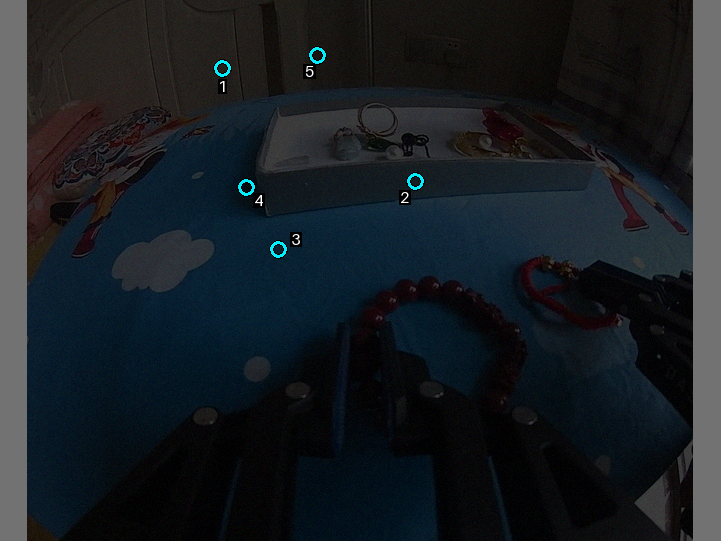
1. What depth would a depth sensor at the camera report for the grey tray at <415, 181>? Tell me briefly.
Roughly 7.8 inches from the viewpoint.
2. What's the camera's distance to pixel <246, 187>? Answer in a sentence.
Pixel <246, 187> sits about 9.1 inches away.
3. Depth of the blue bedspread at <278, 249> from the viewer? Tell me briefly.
Somewhere near 7.0 inches.
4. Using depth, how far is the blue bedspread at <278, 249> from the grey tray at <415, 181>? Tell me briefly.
About 4.0 inches apart.
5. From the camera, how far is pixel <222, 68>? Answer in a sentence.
It's 26.4 inches away.
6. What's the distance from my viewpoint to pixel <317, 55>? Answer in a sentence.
It's about 27.1 inches away.
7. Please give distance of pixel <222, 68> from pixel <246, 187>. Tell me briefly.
About 29.3 inches, straight-line.
